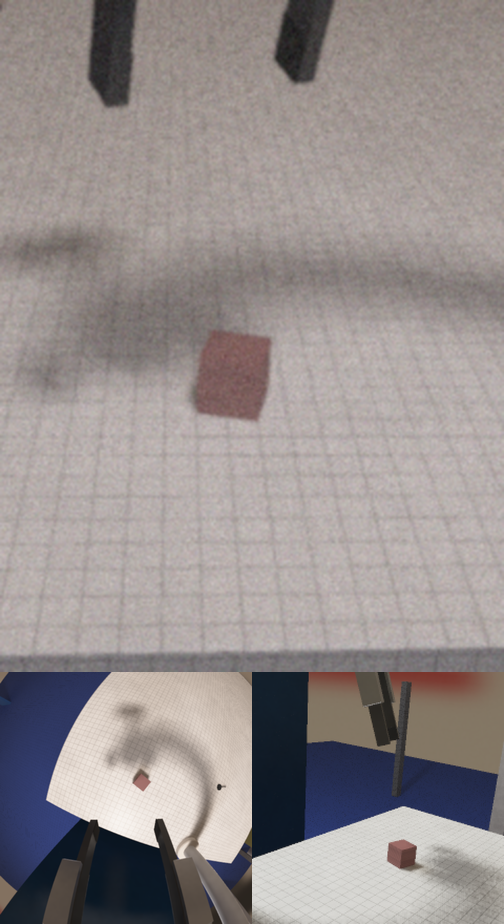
measured depth of the key near [220, 787]: 306mm
3D distance between the cube near [141, 782] and the spot at [11, 822]: 2026mm
the cube near [141, 782] depth from viewpoint: 273mm
the spot at [116, 794] camera depth: 308mm
the spot at [133, 861] camera depth: 736mm
nearest to cam (the spot at [90, 684]|the spot at [11, 822]): the spot at [90, 684]
range offset the spot at [51, 857] behind the spot at [192, 706]: 191mm
depth reading for the spot at [119, 884]: 485mm
